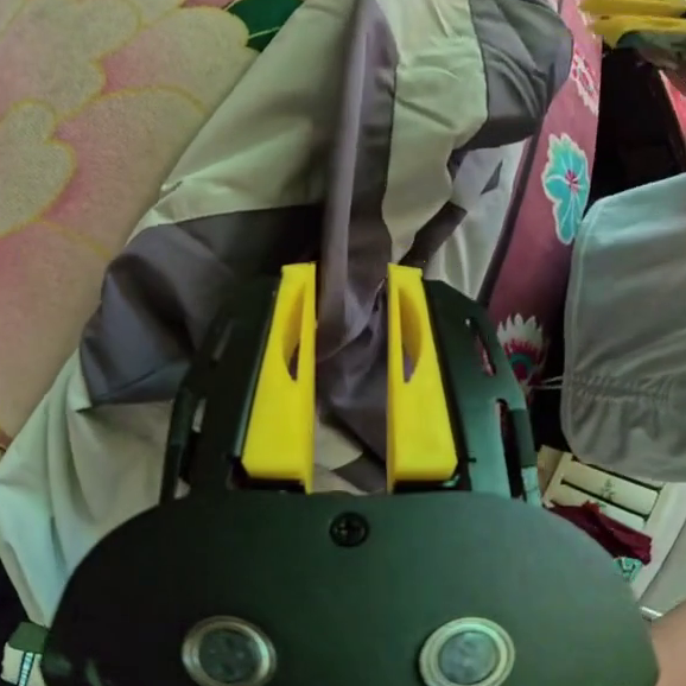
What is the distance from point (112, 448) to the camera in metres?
0.23

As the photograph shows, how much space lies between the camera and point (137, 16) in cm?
16.8

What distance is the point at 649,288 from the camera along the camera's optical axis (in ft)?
1.00

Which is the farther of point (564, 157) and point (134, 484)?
point (564, 157)

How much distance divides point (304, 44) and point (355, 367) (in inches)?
10.54

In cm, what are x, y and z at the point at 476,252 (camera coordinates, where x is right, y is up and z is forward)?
(13.7, 8.9, 31.4)

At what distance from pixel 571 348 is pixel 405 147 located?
384 millimetres

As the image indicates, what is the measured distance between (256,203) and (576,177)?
57.0 centimetres

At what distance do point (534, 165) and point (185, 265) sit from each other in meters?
0.48

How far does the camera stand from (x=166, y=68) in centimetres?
19.8

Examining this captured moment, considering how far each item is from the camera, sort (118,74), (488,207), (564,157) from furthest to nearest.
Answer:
(564,157) > (488,207) > (118,74)

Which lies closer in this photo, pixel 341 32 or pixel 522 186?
pixel 341 32

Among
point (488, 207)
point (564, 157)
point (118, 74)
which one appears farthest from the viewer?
point (564, 157)

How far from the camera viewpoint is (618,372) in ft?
1.12

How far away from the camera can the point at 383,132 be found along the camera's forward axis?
207mm

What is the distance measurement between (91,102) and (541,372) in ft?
2.13

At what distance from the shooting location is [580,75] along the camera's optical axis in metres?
0.43

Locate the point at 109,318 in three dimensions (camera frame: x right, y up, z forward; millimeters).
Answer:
(-144, 9, 179)

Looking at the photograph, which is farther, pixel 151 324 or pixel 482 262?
pixel 482 262

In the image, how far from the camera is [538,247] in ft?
1.39

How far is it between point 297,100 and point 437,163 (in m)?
0.12

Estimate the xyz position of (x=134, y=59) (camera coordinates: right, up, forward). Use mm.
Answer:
(-187, 230, 184)

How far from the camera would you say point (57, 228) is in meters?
0.20
